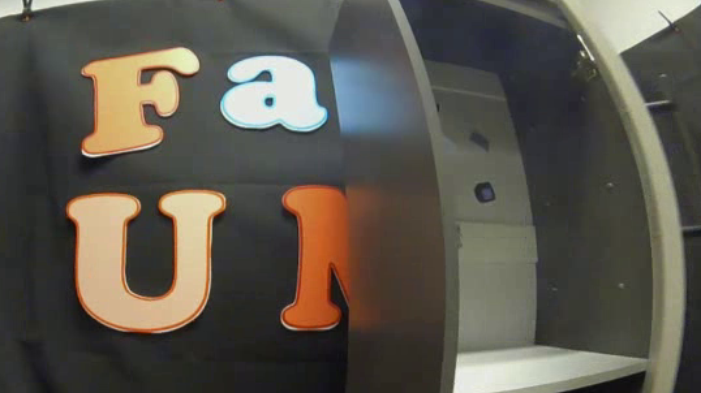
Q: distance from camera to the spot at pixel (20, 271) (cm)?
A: Close to 63.5 cm.
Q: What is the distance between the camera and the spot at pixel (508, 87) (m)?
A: I'd estimate 0.809 m.
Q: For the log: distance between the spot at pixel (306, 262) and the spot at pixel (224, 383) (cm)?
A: About 30.2 cm.
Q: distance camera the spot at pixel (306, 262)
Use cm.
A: I'd say 76.3 cm.
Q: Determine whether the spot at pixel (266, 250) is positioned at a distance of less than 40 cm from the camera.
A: No
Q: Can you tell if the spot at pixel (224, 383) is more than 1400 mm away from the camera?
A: No
